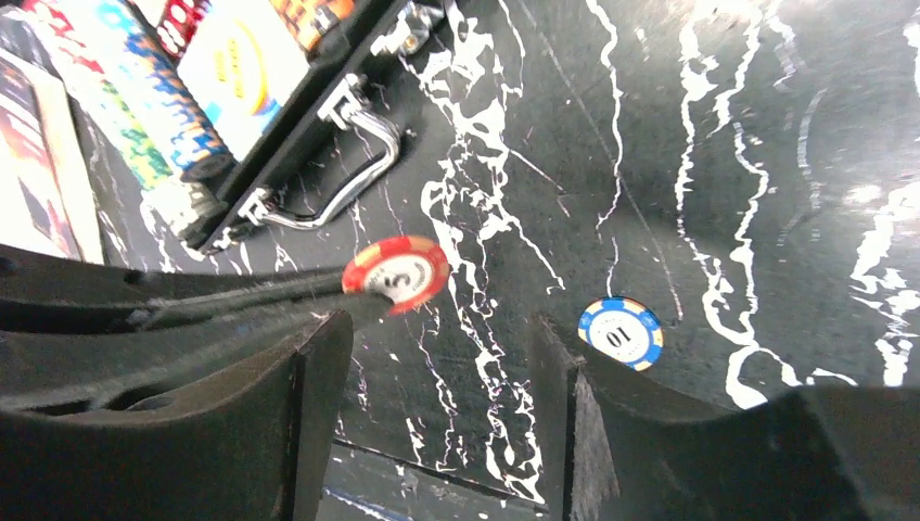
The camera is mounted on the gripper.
[request] What direction, left or right, puts the gripper in line with the chip at (x=400, y=268)?
[reply] left
[request] The chip at (x=400, y=268) — how far ahead of the fingertips along the approach axis (centimeters)? Leave out the unit.
[reply] 2.6
